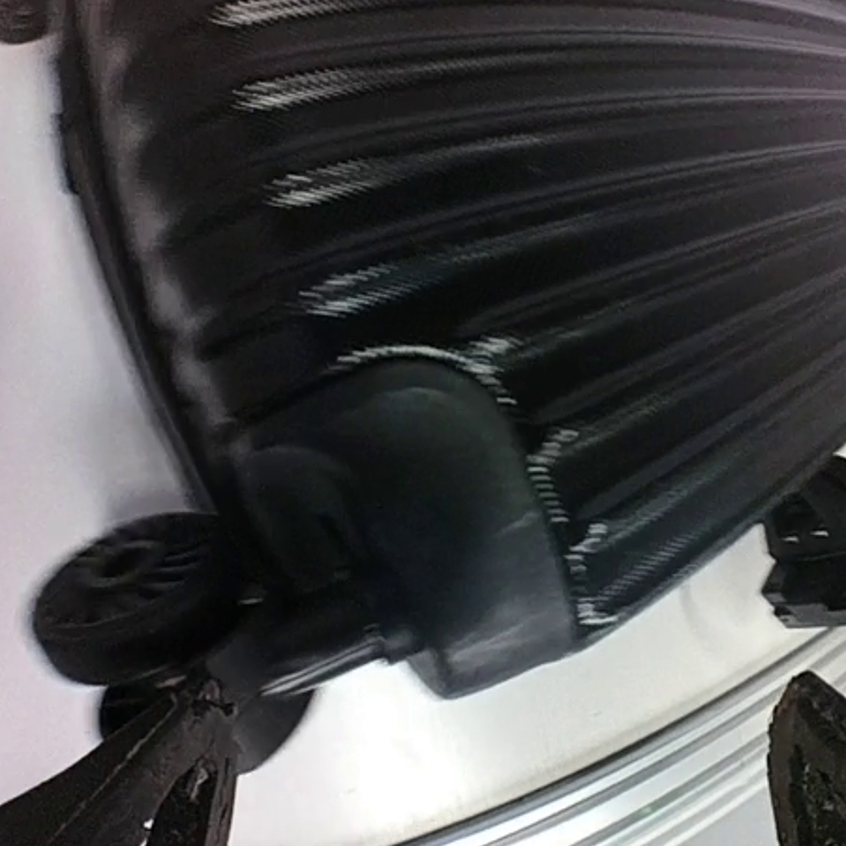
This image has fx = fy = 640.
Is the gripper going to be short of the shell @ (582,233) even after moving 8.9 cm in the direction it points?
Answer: No
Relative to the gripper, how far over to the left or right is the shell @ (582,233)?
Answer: Right 0.6 in
